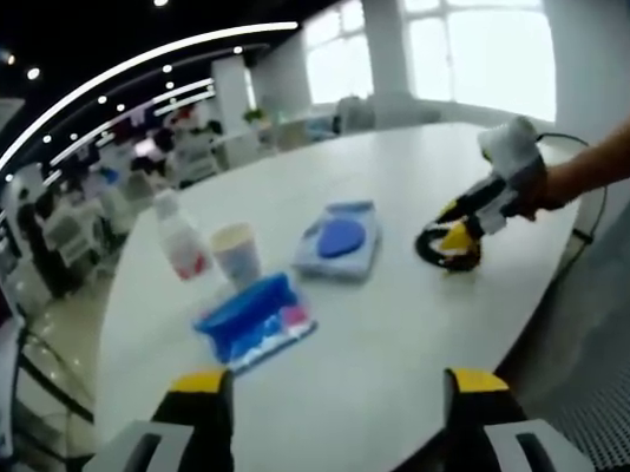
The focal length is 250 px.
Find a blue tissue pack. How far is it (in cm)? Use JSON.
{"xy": [339, 244], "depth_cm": 39.4}
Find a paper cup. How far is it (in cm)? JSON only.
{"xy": [234, 247], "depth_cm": 30.2}
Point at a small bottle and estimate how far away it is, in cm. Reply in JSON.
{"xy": [184, 247], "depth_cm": 26.7}
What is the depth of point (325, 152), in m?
0.987
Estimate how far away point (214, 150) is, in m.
2.588
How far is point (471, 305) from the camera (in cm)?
27.6
